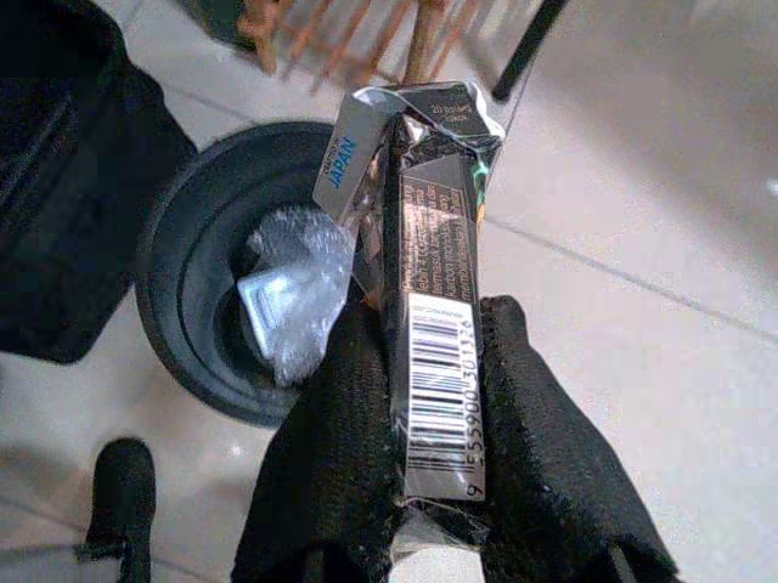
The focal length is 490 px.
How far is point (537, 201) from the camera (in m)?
0.688
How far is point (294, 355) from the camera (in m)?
0.545
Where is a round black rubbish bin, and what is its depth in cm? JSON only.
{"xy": [260, 170], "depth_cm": 43.6}
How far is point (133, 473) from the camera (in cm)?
55.5
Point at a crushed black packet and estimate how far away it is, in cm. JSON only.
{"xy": [411, 152], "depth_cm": 9.4}
